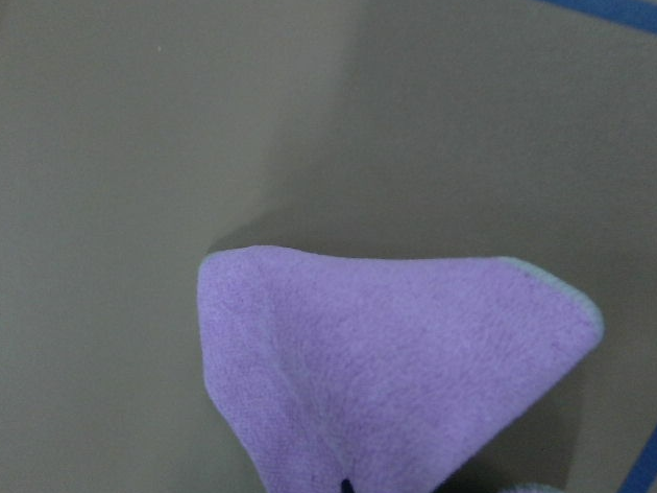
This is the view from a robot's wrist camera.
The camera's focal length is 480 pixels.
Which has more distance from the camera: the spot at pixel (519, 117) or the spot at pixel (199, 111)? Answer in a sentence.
The spot at pixel (199, 111) lies farther out.
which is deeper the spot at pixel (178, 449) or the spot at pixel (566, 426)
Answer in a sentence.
The spot at pixel (178, 449) sits farther back.
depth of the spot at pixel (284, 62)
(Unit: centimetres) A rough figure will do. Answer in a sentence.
The spot at pixel (284, 62) sits about 21 cm away.
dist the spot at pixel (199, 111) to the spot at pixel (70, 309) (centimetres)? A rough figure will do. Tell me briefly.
Just about 13 cm.
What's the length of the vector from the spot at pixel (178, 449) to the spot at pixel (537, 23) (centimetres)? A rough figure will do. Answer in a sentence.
The distance is about 26 cm.
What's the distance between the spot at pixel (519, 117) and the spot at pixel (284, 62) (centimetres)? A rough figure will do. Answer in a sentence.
The distance is about 10 cm.
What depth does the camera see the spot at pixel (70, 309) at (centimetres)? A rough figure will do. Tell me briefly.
26 cm or so.
